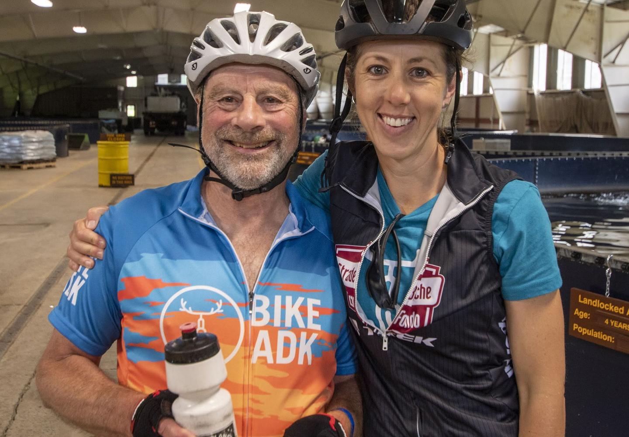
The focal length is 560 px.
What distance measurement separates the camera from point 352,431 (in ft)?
6.26

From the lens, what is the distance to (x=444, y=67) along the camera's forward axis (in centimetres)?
197

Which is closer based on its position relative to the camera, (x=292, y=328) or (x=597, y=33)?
(x=292, y=328)

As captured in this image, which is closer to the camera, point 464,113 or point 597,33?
point 597,33

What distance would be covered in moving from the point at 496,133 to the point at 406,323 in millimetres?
14526

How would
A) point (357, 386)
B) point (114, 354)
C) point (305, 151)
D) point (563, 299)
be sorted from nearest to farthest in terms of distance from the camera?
point (357, 386) → point (563, 299) → point (114, 354) → point (305, 151)

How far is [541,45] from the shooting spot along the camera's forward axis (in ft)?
84.8

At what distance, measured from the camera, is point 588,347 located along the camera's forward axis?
2.63 metres

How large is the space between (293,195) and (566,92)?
24906mm

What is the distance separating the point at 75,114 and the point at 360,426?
50519 millimetres

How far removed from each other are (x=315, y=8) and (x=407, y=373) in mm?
19296

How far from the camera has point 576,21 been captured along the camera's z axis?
1714cm

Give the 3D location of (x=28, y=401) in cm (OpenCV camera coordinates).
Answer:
(-209, 134, 406)

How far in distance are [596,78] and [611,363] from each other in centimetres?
2400

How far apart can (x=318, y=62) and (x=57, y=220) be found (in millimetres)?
23525

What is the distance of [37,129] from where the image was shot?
60.0 ft

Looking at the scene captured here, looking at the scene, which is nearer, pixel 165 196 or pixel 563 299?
pixel 165 196

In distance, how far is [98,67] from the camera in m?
43.7

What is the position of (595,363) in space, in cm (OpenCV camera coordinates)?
(132, 68, 262)

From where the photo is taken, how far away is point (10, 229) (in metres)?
8.78

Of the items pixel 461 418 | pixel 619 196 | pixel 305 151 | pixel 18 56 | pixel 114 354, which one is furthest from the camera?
pixel 18 56

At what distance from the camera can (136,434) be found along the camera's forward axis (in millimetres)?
1521

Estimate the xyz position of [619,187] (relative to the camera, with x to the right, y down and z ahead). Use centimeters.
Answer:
(346, -35, 631)
